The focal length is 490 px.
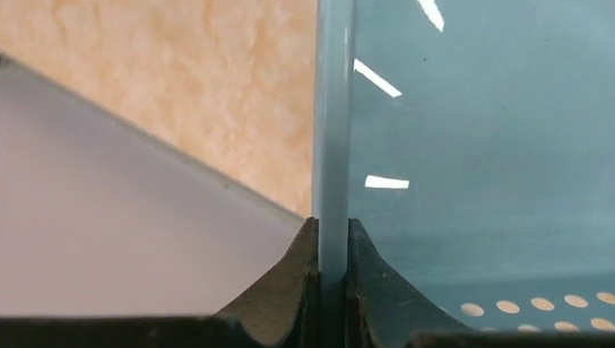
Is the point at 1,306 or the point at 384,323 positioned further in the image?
the point at 1,306

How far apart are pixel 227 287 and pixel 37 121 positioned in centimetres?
29.7

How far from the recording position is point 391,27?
0.168 metres

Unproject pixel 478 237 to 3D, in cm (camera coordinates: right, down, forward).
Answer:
(6.9, 2.6, 19.3)

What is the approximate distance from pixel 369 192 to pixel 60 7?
0.418 metres

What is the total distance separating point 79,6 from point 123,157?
0.486ft

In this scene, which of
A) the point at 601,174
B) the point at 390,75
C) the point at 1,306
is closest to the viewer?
the point at 390,75

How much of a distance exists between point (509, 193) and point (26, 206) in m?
0.413

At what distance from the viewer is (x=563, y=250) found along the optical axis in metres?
0.199

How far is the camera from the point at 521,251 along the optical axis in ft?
0.646

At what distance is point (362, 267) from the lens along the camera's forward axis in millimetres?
105

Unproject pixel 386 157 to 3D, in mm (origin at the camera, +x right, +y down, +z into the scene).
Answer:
(29, -6, 180)

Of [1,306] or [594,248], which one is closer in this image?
[594,248]

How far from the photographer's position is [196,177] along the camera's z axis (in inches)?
19.19

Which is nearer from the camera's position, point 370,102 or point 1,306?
point 370,102

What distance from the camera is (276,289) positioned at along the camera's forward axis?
0.093 meters

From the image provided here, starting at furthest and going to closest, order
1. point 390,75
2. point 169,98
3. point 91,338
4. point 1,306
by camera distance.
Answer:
point 169,98, point 1,306, point 390,75, point 91,338

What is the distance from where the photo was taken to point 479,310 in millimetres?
181

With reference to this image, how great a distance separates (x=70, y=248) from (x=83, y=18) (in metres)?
0.210

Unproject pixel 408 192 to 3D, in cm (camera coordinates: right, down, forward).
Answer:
(3.9, 0.7, 18.5)

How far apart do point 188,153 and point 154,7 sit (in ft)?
0.425

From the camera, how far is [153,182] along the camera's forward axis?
1.616 ft

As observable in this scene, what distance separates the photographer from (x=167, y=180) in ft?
1.614
